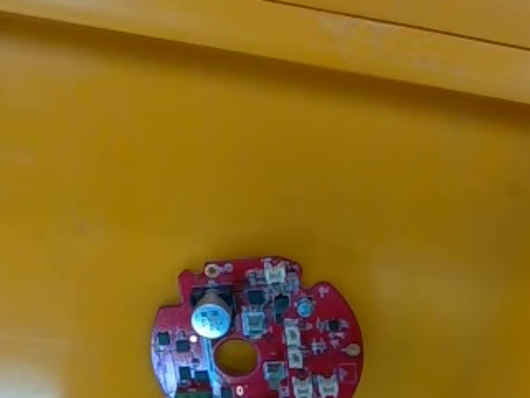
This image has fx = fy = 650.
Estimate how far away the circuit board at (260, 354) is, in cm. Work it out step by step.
Real span ≈ 9.0 cm
Edges: (152, 354), (362, 354)
Apparent span = 362 - 152 = 210 px
Distance = focal length * real span / apparent span = 650 * 9.0 / 210 = 27.9 cm
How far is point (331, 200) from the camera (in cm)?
27.0
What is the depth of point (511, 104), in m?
0.261
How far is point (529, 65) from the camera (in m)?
0.193
